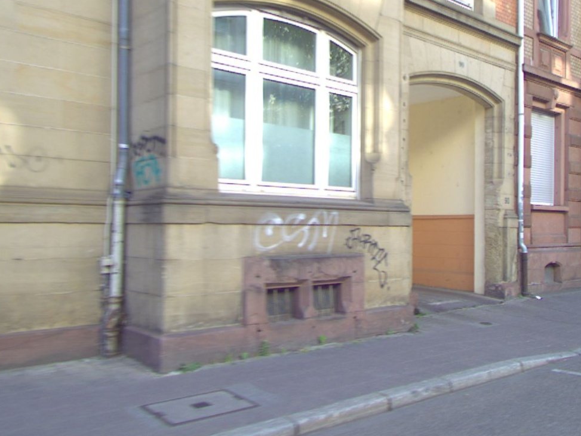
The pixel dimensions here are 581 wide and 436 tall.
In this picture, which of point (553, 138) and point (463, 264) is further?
point (553, 138)

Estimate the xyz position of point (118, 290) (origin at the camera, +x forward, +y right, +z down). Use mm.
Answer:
(6429, -1849, 755)

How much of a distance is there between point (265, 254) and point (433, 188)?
7.62 meters

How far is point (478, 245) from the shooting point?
12.2 meters

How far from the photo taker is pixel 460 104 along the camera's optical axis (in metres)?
12.7

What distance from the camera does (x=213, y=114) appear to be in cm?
662

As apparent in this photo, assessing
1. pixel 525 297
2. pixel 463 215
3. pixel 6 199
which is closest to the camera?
pixel 6 199

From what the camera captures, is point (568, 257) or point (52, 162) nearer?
point (52, 162)

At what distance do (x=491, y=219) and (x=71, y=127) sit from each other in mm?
8486

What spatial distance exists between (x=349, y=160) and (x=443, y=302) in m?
3.87

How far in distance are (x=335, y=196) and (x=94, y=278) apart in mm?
3079

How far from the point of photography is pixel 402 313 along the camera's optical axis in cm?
801

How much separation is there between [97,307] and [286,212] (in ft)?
7.53

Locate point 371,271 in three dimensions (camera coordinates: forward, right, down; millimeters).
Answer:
(7711, 1059, 671)

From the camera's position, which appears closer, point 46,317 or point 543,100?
point 46,317

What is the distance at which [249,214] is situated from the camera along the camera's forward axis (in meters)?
6.46

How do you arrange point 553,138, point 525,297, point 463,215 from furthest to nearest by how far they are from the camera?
point 553,138, point 463,215, point 525,297

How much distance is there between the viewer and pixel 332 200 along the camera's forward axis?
7.24 meters

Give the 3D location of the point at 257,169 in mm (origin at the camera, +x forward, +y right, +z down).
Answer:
(7030, -392, -543)

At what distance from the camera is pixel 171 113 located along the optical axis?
19.7 ft

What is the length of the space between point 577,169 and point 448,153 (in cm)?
329

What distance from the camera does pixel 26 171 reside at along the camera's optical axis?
6059 mm

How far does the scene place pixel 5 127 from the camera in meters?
5.93
